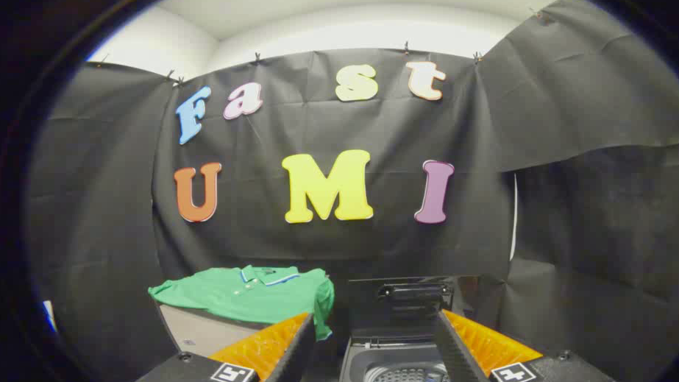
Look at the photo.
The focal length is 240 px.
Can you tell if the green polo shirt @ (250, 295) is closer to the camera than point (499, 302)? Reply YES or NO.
YES

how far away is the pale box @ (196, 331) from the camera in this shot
Close to 34.4 cm.

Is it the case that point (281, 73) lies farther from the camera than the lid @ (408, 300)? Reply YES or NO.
YES

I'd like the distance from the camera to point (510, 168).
Depth: 72.5 cm.

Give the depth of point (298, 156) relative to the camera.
About 96.9 cm.

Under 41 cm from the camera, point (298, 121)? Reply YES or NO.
NO

